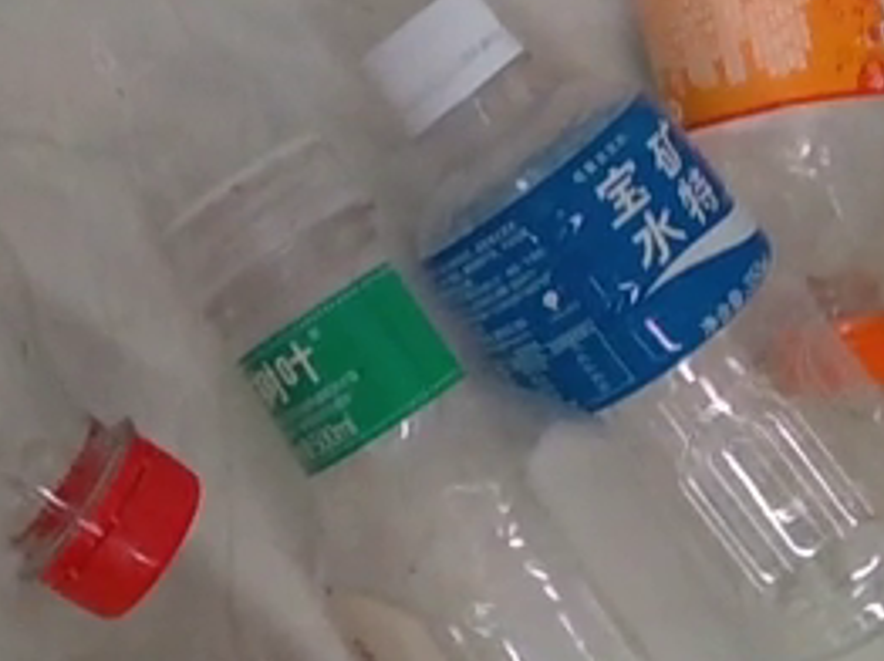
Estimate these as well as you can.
Sliding the orange-label bottle at <774, 25> straight sideways in the image until it meets the red cap at <116, 551>, which direction would it travel: right or left?
Answer: Left.
At a constant speed, which of the red cap at <116, 551> or the orange-label bottle at <774, 25> would the camera reach later if heading straight for it?
Answer: The orange-label bottle.
Is it accurate to tell a viewer of this photo that the orange-label bottle at <774, 25> sits on the right side of the red cap at <116, 551>?
Answer: Yes.
Which would take more wrapping paper to cover completely, the orange-label bottle at <774, 25> or the red cap at <116, 551>?
Answer: The orange-label bottle.
First claim: the red cap at <116, 551> is not nearer the camera than the orange-label bottle at <774, 25>. Second claim: the orange-label bottle at <774, 25> is not nearer the camera than the red cap at <116, 551>. Which is mistaken, the first claim or the second claim?
Answer: The first claim.
